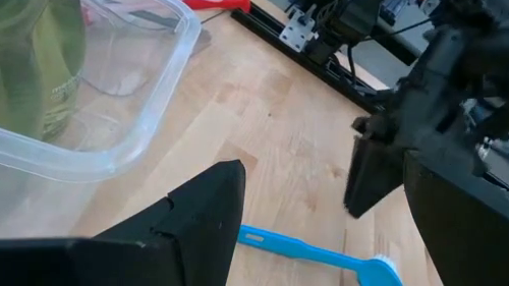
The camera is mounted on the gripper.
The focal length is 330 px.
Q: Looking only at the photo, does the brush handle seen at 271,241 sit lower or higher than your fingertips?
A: lower
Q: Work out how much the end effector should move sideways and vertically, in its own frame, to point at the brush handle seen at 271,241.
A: left: 3.1 cm, then down: 18.9 cm
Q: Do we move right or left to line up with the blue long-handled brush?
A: right
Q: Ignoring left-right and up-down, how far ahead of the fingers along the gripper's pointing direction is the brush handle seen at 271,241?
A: 17.1 cm
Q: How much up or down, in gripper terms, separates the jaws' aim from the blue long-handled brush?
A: down: 24.0 cm
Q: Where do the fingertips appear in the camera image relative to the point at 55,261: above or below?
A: above
